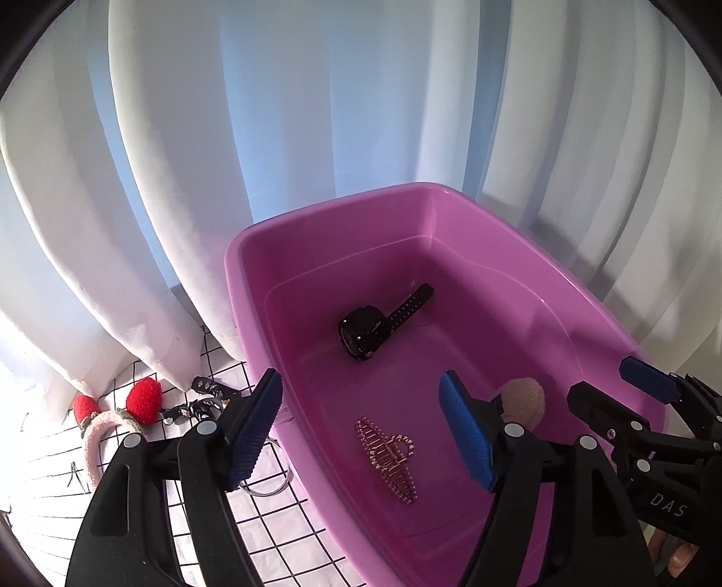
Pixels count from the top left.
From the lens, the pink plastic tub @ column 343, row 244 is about two hundred seventy-eight millimetres away.
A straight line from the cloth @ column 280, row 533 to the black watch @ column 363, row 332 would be two hundred forty-three millimetres long.
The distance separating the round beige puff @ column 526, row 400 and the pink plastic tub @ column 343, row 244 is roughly two hundred thirty-two millimetres.
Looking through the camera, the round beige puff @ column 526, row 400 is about two hundred four millimetres away.
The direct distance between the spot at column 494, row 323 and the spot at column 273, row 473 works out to two hundred ninety-four millimetres.
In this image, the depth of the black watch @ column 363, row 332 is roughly three hundred twelve millimetres.
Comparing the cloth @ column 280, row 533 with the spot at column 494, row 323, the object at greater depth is the spot at column 494, row 323.
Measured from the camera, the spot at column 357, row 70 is one hundred ninety-eight millimetres away.
